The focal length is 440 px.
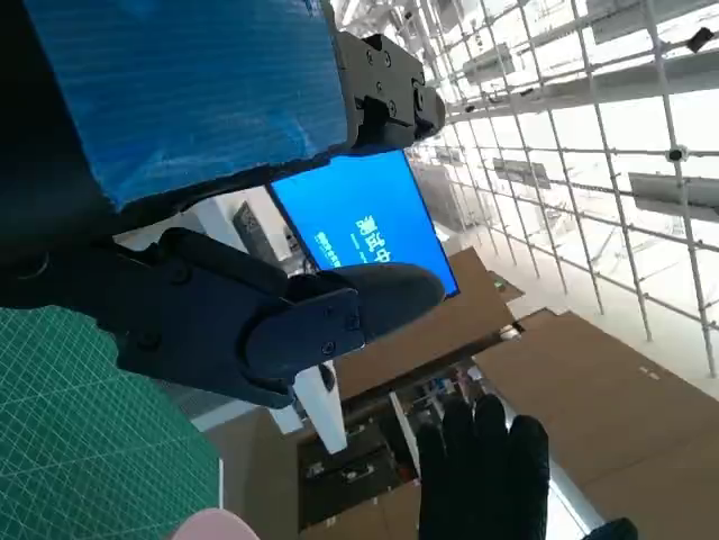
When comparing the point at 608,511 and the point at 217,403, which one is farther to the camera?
the point at 608,511

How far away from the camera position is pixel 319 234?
3.689 feet

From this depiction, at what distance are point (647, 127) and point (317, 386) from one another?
2941mm

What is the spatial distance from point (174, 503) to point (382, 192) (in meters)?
0.861

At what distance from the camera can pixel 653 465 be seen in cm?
213.8

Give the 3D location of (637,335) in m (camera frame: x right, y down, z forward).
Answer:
(2.183, 0.492, 3.410)

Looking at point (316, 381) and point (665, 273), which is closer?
point (316, 381)

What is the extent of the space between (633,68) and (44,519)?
132.37 inches

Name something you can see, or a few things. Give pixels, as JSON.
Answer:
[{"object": "bowl", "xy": [214, 527]}]

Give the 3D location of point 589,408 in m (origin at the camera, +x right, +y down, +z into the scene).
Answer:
(1.365, 0.803, 2.581)

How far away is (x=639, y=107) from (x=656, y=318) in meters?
1.571

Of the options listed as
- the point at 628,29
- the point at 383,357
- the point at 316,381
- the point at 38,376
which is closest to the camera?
the point at 38,376

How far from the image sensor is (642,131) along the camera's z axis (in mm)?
2886

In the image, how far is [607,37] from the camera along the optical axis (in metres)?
2.774

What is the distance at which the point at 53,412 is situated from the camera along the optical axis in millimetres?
326

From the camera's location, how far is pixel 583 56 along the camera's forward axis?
2961 mm

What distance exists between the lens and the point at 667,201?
2.898 m

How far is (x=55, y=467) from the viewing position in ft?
1.009
